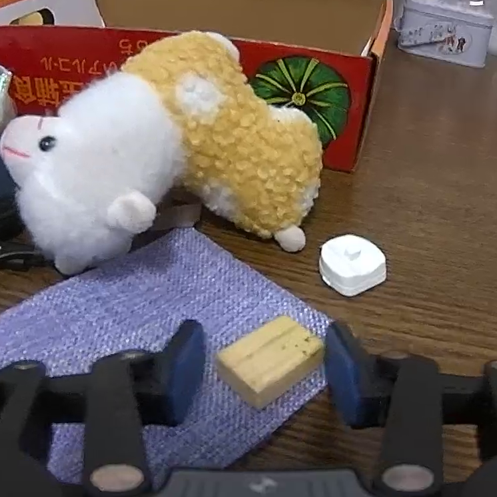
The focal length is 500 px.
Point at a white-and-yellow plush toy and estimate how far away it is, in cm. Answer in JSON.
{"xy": [180, 118], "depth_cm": 18.2}
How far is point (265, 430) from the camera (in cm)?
14.0
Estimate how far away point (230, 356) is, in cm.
15.4
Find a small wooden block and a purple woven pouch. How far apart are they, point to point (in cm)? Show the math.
Small wooden block: at (280, 352), depth: about 15.5 cm
Purple woven pouch: at (132, 301), depth: about 18.2 cm
Gap in the image plane: about 5.7 cm
Depth gap = 18.2 - 15.5 = 2.7 cm
Total distance = sqrt(gap in the image plane^2 + depth gap^2) = sqrt(5.7^2 + 2.7^2) = 6.3 cm
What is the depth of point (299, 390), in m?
0.152
